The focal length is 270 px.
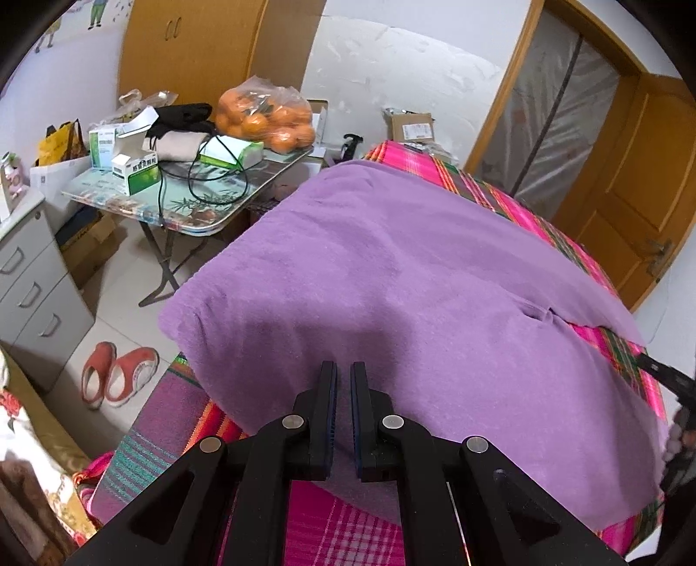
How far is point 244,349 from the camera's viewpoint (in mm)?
124

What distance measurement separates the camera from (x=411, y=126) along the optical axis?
1.027 m

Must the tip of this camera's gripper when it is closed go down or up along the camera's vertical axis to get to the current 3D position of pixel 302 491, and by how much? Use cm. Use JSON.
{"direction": "down", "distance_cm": 4.9}

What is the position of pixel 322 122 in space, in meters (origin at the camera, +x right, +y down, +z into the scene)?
(-0.123, -0.894, 1.145)

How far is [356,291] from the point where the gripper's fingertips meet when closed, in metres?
0.054

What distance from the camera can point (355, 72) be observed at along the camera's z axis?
0.991 meters

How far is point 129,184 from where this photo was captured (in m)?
0.370

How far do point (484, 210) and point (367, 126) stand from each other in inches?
44.21

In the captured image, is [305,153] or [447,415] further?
[305,153]

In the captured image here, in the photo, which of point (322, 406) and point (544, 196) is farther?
point (544, 196)

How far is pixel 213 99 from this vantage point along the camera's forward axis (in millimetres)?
692

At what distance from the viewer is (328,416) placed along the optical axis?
8.1cm

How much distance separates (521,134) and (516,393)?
69.73 inches

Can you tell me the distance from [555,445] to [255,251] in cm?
25.5

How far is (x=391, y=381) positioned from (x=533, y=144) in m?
1.868

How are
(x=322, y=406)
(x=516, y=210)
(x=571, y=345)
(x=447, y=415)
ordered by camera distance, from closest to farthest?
(x=322, y=406) → (x=447, y=415) → (x=571, y=345) → (x=516, y=210)

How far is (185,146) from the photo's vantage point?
0.494 meters

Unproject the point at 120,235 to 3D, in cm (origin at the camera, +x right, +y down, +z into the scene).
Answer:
(-121.9, -34.3, 103.8)

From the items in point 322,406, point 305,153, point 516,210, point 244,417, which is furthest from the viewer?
point 305,153

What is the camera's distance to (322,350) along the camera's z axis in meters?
0.136

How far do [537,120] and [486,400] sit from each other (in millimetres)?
1848

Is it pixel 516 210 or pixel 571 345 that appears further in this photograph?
pixel 516 210

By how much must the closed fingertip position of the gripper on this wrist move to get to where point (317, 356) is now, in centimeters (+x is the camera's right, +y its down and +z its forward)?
(-1.4, -0.6, 0.3)

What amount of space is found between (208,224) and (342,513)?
0.430 metres

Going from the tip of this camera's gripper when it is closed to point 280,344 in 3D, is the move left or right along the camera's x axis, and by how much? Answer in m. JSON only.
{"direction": "left", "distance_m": 0.033}

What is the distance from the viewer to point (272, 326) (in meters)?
0.135

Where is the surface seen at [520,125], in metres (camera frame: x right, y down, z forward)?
(1.070, -1.064, 1.126)
